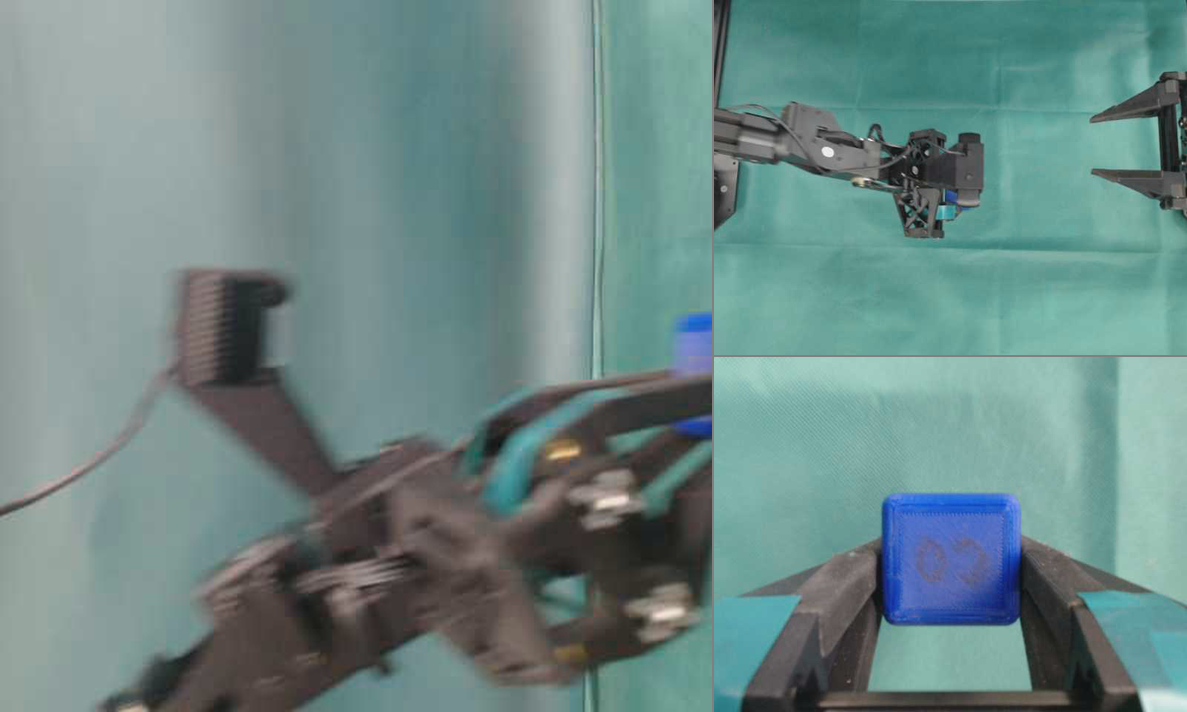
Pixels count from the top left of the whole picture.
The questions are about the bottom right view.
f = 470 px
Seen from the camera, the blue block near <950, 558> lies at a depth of 0.132 m.
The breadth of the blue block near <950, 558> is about 0.039 m.
